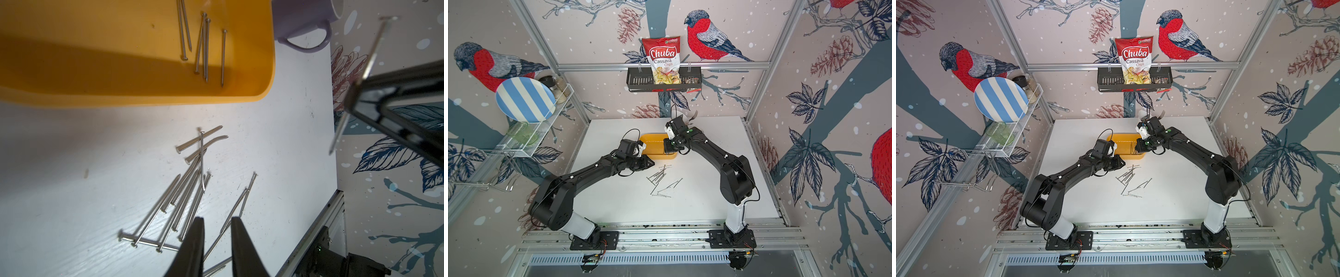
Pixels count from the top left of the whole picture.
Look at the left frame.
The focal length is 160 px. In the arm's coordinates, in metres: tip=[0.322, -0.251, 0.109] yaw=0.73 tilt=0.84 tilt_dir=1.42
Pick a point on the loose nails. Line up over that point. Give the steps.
Loose nails: at (187, 197)
Where the gripper would land: (161, 187)
Offset right in the image ≈ 0.031 m
Offset up in the image ≈ -0.017 m
Image right, in the arm's axes = (cos(yaw), sin(yaw)) = (cos(0.73), sin(0.73)) = (0.745, 0.667)
Image up, in the arm's axes = (-sin(yaw), cos(yaw)) = (-0.667, 0.745)
Move = offset right · image right + offset up · image up = 0.031 · (0.745, 0.667) + (-0.017) · (-0.667, 0.745) = (0.034, 0.008) m
Goal = tip + move = (0.322, -0.251) + (0.034, 0.008) = (0.356, -0.243) m
Distance to move = √(0.034² + 0.008²) = 0.035 m
Already lined up (within 0.02 m)? 0.035 ≥ 0.02, so no
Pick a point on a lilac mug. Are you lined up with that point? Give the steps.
Lilac mug: at (303, 26)
Where the gripper would land: (161, 187)
Offset right in the image ≈ 0.203 m
Offset up in the image ≈ 0.219 m
Image right, in the arm's axes = (cos(yaw), sin(yaw)) = (cos(0.73), sin(0.73)) = (0.745, 0.667)
Image up, in the arm's axes = (-sin(yaw), cos(yaw)) = (-0.667, 0.745)
Move = offset right · image right + offset up · image up = 0.203 · (0.745, 0.667) + 0.219 · (-0.667, 0.745) = (0.005, 0.299) m
Goal = tip + move = (0.322, -0.251) + (0.005, 0.299) = (0.327, 0.048) m
Distance to move = √(0.005² + 0.299²) = 0.299 m
Lined up (within 0.02 m)? 0.299 ≥ 0.02, so no
